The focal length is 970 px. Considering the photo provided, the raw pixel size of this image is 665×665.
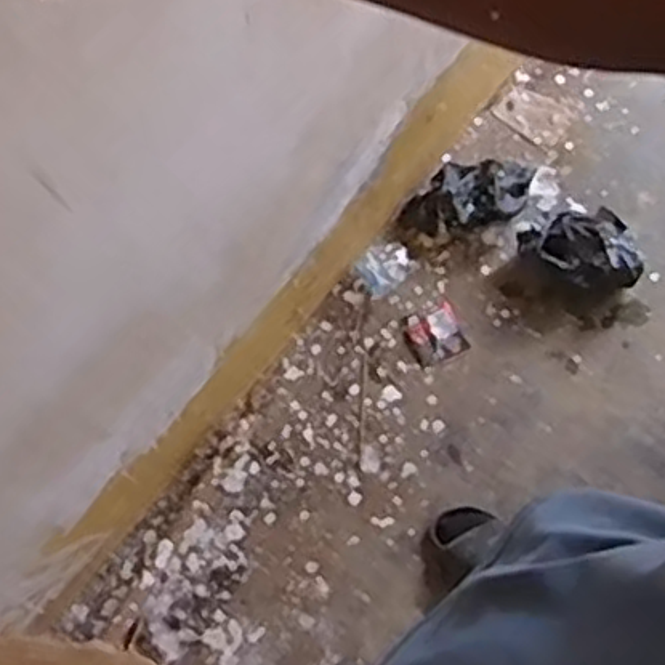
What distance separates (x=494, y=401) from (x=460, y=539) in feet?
0.728

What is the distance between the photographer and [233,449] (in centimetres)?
145.1

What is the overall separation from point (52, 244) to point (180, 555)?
762 millimetres

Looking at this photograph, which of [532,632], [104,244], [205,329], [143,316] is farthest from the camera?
[205,329]

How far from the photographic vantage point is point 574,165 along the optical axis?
1.604 meters

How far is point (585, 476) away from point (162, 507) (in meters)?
0.628

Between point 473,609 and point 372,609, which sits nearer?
point 473,609

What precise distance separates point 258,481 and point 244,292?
1.151ft

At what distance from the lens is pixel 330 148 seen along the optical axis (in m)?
1.168

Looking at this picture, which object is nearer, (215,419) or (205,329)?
(205,329)

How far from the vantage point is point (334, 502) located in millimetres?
1442

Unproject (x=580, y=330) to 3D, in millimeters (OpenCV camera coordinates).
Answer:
(397, -2, 1524)

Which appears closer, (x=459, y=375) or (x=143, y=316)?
(x=143, y=316)

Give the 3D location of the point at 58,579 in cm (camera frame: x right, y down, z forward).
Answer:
(-34.6, 31.2, 125.2)

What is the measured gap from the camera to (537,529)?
2.131 ft

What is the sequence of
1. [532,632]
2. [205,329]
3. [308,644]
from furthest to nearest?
[308,644] > [205,329] > [532,632]

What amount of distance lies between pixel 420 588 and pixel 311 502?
20.2 centimetres

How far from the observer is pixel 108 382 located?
1.021m

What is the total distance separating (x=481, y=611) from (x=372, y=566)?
0.870 metres

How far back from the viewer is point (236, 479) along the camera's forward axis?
56.89 inches

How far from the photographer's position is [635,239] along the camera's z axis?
1.564 metres

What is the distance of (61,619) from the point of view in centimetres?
137.0

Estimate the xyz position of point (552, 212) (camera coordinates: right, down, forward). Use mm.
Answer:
(358, -196, 1554)
